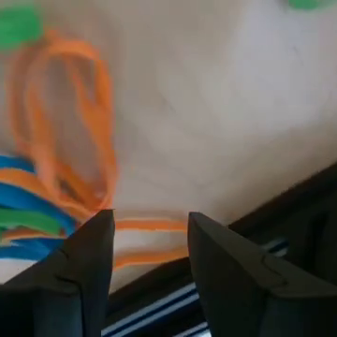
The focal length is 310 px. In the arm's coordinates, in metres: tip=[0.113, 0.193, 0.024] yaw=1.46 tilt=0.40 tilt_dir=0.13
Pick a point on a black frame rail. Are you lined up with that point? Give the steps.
Black frame rail: pixel (311, 202)
Spot straight below the gripper: (143, 170)
Offset right in the image ≈ 0.078 m
Offset up in the image ≈ -0.017 m
Image right, in the arm's axes = (cos(yaw), sin(yaw)) = (cos(1.46), sin(1.46)) = (0.111, 0.994)
Image up, in the arm's axes = (-sin(yaw), cos(yaw)) = (-0.994, 0.111)
Move = offset right × image right + offset up × image up = 0.078 × (0.111, 0.994) + (-0.017) × (-0.994, 0.111) = (0.026, 0.076) m
Target = tip + move = (0.113, 0.193) + (0.026, 0.076) = (0.139, 0.269) m
Distance to move = √(0.026² + 0.076²) = 0.080 m
Lined up (within 0.02 m)? 0.080 ≥ 0.02, so no
